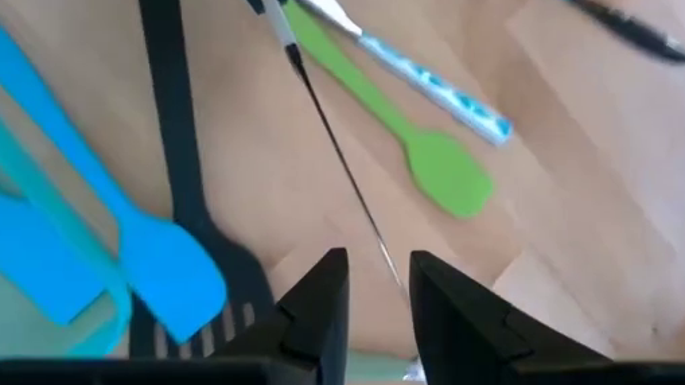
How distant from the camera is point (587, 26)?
1.092 ft

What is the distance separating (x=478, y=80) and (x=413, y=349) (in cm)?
18.8

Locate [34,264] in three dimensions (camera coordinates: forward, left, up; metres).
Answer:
(0.220, 0.156, -0.037)

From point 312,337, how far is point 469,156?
25.6 cm

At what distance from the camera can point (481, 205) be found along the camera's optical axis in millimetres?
299

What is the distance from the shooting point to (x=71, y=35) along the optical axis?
23.6 centimetres

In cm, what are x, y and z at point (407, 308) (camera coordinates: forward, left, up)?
(28.1, -4.2, -7.5)

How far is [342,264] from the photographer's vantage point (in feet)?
0.306

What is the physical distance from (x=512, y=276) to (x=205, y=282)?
0.205 m

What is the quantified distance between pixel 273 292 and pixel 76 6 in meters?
0.193

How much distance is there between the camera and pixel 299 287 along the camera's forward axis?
0.081 meters

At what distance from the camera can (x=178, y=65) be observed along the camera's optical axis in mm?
251

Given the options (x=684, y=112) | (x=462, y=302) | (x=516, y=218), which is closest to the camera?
(x=462, y=302)

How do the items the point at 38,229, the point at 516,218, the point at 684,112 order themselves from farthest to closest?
1. the point at 684,112
2. the point at 516,218
3. the point at 38,229

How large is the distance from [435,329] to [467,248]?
219 mm

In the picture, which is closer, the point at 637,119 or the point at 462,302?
the point at 462,302

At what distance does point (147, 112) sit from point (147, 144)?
0.018m

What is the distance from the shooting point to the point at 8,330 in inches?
8.66

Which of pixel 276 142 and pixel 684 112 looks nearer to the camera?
pixel 276 142

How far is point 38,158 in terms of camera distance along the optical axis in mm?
227

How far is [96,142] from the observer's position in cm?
23.7

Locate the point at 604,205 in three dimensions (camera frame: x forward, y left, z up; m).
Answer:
(0.329, -0.199, -0.010)

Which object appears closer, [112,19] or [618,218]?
[112,19]
